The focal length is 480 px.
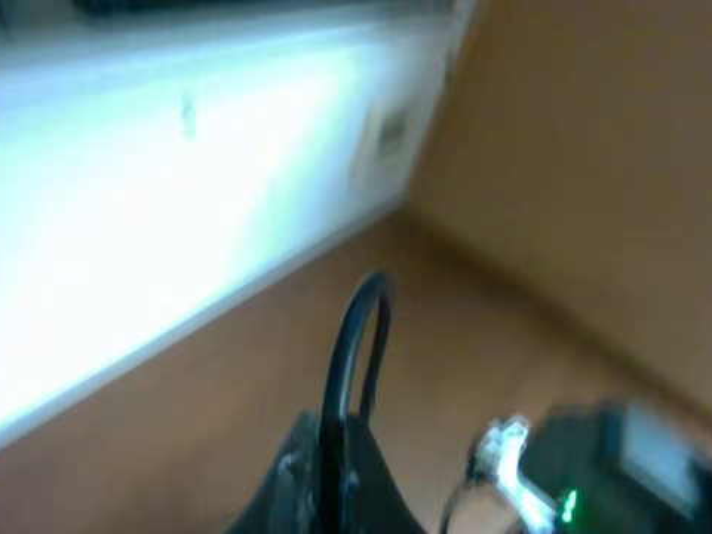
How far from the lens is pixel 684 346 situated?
0.79 meters

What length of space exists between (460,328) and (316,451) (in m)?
0.75

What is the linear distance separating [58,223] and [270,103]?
0.26 meters

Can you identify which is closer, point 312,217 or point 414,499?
point 414,499

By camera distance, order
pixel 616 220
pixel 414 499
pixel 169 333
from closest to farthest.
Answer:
pixel 414 499 → pixel 169 333 → pixel 616 220

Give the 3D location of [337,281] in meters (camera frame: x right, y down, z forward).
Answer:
(-0.031, 0.023, 0.787)

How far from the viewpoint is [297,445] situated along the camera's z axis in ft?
0.25

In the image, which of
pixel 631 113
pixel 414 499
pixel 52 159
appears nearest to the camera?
pixel 52 159

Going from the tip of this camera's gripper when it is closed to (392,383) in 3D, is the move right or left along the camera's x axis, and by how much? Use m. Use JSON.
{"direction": "right", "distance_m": 0.055}

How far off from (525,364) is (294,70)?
0.57m

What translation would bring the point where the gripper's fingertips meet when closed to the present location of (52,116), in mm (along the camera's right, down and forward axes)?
(-231, -151, 268)

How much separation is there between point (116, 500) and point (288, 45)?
1.676 ft

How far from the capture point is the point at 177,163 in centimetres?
49.9

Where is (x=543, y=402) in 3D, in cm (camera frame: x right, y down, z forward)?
(28.6, 20.7, 74.1)

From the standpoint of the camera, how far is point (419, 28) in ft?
2.25

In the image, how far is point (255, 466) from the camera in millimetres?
550

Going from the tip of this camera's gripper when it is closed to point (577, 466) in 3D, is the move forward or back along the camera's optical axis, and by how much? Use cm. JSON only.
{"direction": "forward", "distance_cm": 14.9}

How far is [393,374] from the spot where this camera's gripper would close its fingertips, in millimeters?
613

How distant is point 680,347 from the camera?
0.79 meters

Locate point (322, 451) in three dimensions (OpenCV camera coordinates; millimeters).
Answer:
(-5, 29, 76)

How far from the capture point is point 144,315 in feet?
2.01

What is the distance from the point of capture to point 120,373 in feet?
1.89

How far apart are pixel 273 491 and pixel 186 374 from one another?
0.58m

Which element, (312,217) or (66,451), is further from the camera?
(312,217)

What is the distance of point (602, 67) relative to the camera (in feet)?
2.23

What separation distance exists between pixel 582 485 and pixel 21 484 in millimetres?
514

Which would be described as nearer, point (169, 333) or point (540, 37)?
point (169, 333)
